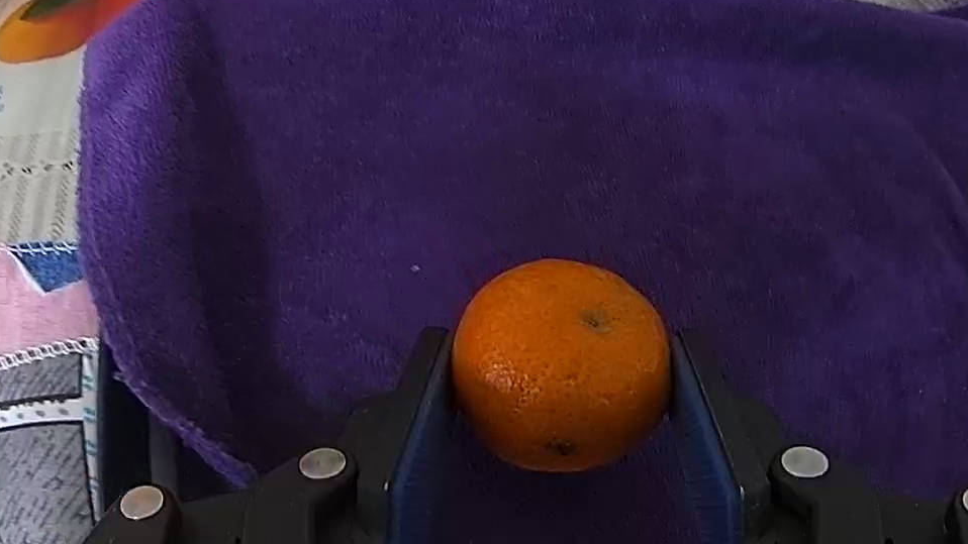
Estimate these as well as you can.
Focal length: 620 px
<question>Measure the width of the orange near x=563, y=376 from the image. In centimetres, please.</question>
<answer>About 3.9 cm, judging by the image.</answer>
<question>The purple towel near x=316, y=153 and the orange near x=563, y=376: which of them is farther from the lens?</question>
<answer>The purple towel is deeper.</answer>
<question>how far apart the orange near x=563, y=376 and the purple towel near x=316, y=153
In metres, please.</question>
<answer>approx 0.086 m</answer>
